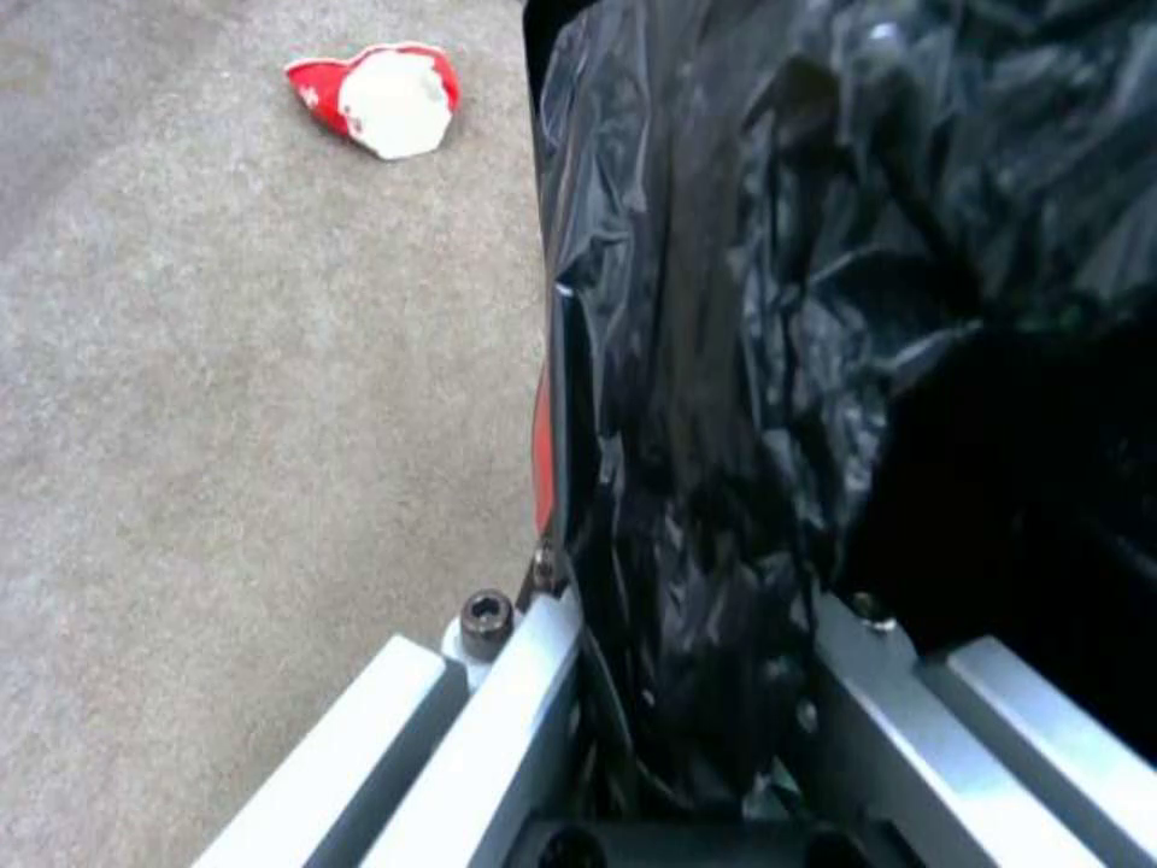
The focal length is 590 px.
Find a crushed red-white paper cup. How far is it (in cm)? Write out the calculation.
Location: (387, 98)
Edges: (314, 116), (458, 88)
Size in pixels = sqrt((458 - 314)^2 + (116 - 88)^2) = 147 px
True size: about 14.1 cm
Depth = focal length * true size / size in pixels = 590 * 14.1 / 147 = 56.6 cm
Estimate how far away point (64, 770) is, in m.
0.327
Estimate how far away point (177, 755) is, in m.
0.344
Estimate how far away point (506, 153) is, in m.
0.634
